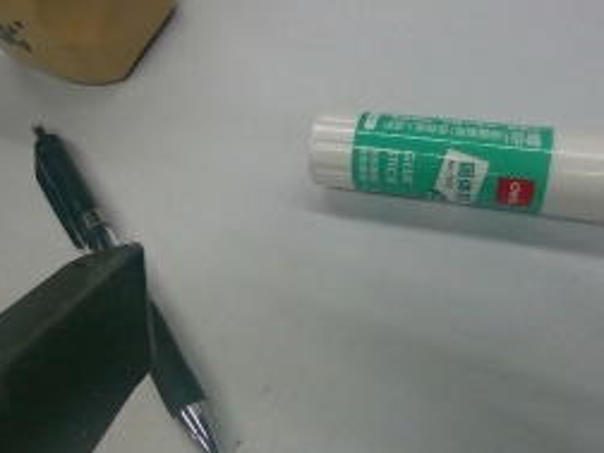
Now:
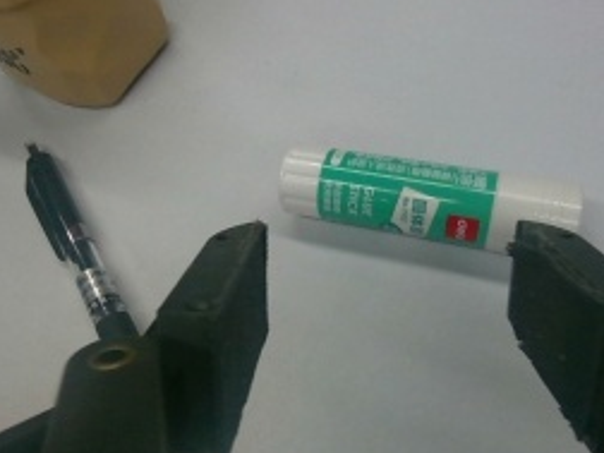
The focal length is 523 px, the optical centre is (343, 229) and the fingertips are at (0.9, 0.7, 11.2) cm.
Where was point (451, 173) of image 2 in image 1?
[501, 132]
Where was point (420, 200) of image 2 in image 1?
[467, 163]
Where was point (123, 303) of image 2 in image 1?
[148, 290]
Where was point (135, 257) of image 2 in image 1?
[156, 241]
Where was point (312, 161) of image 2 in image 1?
[344, 127]
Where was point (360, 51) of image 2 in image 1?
[383, 6]
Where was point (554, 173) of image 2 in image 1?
out of view
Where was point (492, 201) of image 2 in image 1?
[549, 160]
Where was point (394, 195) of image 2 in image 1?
[437, 159]
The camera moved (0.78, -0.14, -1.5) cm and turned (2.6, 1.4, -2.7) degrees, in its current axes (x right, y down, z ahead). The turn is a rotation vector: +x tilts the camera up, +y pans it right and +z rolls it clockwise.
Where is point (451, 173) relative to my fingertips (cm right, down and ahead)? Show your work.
Match in image 1: (501, 132)
Lens distortion: small
With the camera's turn undone = (501, 132) rotated by (-2.6, -1.4, 2.7) degrees = (490, 164)
Parallax in x = 490 − 451 = 39 px
Pixels from centre = 490 − 343 = 147 px
Depth = (focal length × move right − pixels from centre × move ahead) ÷ parallax = (523 × 0.78 − 147 × (-1.5)) ÷ 39 = (407.94 − (-220.5)) ÷ 39 = 628.44 ÷ 39 = 16.1 cm
Right of the camera = (x − centre x) × depth ÷ focal length = (451 − 343) × 16.1 ÷ 523 = 3.3 cm
Down from the camera = (y − centre y) × depth ÷ focal length = (173 − 229) × 16.1 ÷ 523 = -1.7 cm
From the fingertips = (right, down, depth) − fingertips = (3.3, -1.7, 16.1) − (0.9, 0.7, 11.2) = (2.4, -2.4, 4.9) cm
Is that point where the fingertips would close? no
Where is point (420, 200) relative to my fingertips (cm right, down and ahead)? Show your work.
Match in image 1: (467, 163)
Lens distortion: small
With the camera's turn undone = (467, 163) rotated by (-2.6, -1.4, 2.7) degrees = (455, 193)
Parallax in x = 455 − 420 = 35 px
Pixels from centre = 455 − 343 = 112 px
Depth = (focal length × move right − pixels from centre × move ahead) ÷ parallax = (523 × 0.78 − 112 × (-1.5)) ÷ 35 = (407.94 − (-168)) ÷ 35 = 575.94 ÷ 35 = 16.5 cm
Right of the camera = (x − centre x) × depth ÷ focal length = (420 − 343) × 16.5 ÷ 523 = 2.4 cm
Down from the camera = (y − centre y) × depth ÷ focal length = (200 − 229) × 16.5 ÷ 523 = -0.9 cm
From the fingertips = (right, down, depth) − fingertips = (2.4, -0.9, 16.5) − (0.9, 0.7, 11.2) = (1.5, -1.6, 5.3) cm
Is that point where the fingertips would close? no
